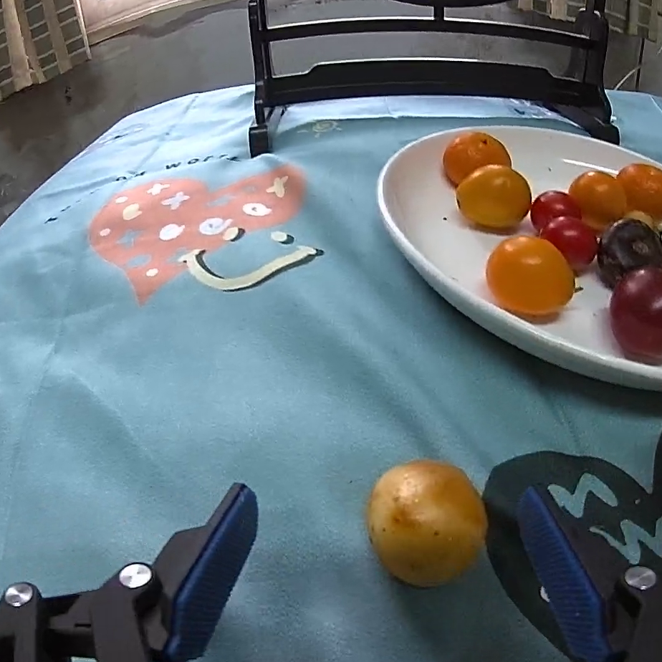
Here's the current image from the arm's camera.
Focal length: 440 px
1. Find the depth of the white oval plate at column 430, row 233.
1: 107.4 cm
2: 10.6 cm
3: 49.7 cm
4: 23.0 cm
4
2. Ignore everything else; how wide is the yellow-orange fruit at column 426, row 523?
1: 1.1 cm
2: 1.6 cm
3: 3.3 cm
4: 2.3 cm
3
